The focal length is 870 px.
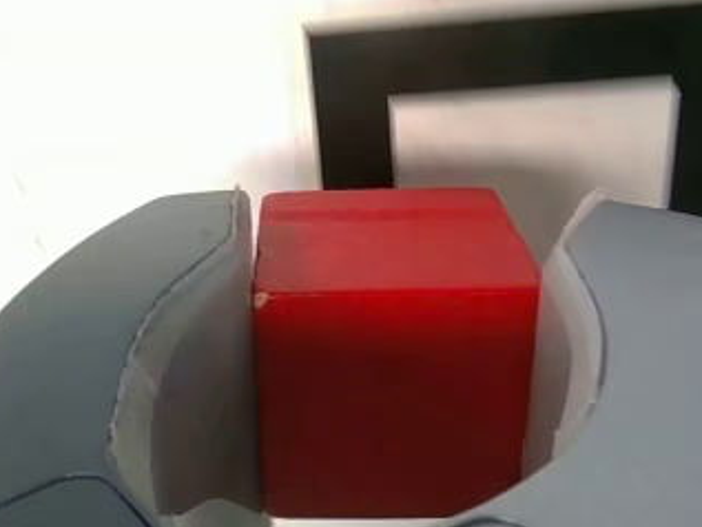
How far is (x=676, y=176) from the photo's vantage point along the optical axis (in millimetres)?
206

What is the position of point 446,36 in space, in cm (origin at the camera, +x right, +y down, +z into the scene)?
(2.0, -5.0, 19.4)

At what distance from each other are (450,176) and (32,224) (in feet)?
0.358

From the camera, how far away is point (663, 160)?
0.204 m

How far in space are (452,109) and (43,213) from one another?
4.24 inches

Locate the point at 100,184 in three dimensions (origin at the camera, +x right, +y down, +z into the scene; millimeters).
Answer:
(-64, -20, 216)

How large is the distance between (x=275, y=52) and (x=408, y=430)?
0.349ft

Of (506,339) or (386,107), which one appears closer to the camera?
(506,339)

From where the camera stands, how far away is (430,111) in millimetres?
202

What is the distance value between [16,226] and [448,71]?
118mm

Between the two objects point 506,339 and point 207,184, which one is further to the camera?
point 207,184

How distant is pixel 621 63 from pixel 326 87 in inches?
2.53

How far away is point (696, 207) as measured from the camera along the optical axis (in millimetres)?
209

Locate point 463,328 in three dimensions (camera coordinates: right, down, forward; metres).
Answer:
(0.015, 0.009, 0.118)

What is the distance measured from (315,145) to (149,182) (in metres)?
0.043

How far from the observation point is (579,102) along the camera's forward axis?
0.199 meters

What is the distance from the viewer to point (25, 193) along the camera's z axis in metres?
0.218

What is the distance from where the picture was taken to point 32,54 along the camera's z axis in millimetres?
201

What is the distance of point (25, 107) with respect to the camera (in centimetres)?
20.7

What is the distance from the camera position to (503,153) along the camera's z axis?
0.206m
